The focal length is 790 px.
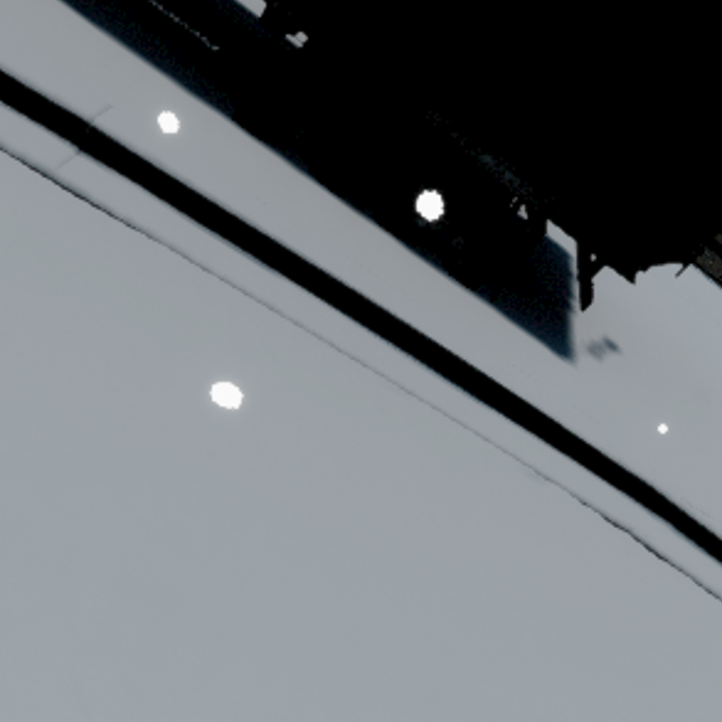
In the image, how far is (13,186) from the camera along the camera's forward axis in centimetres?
488

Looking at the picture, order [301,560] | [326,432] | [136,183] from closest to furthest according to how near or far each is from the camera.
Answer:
[301,560]
[326,432]
[136,183]

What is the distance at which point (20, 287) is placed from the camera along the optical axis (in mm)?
4261

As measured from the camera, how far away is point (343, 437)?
15.4ft

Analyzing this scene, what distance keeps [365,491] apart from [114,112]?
2.95 meters

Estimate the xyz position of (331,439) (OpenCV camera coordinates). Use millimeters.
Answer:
(-153, 485, 4604)

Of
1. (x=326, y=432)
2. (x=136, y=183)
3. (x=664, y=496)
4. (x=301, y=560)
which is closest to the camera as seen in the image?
(x=301, y=560)

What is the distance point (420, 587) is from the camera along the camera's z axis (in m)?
4.02

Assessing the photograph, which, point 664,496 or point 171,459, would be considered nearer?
point 171,459

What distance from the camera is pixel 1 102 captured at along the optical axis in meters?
5.34

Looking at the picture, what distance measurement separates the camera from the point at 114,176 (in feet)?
17.7

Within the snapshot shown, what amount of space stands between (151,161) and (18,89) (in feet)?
2.65

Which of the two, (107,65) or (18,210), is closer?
(18,210)

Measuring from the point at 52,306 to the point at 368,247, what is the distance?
2.58 metres

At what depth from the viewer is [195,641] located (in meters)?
3.13

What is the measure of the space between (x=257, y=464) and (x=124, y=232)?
1813 millimetres

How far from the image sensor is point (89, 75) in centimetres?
581

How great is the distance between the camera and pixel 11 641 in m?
2.78

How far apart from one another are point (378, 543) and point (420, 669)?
29.9 inches

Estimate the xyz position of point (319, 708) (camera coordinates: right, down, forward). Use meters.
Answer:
(-0.18, 1.47, 3.15)

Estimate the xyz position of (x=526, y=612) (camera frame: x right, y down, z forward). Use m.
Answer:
(0.96, 1.46, 4.32)

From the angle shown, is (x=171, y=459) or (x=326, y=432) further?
(x=326, y=432)

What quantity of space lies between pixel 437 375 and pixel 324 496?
1784 millimetres
